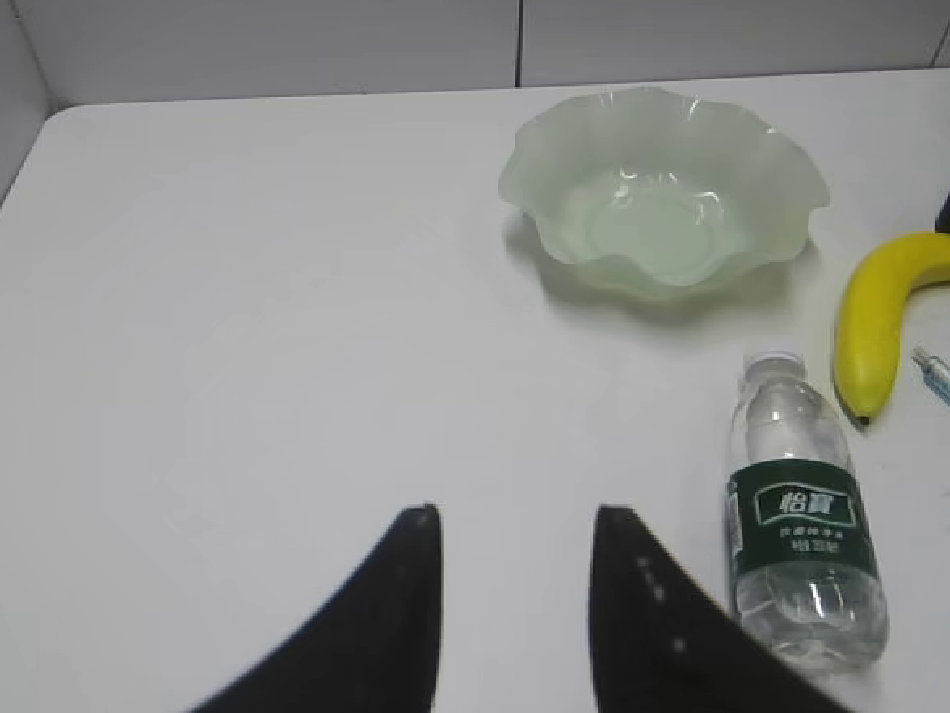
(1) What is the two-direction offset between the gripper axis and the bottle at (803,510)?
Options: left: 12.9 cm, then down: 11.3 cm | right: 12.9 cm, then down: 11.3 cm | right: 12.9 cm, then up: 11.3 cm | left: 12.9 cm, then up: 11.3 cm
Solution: right: 12.9 cm, then down: 11.3 cm
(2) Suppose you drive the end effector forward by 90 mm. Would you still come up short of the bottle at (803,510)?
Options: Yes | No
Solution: Yes
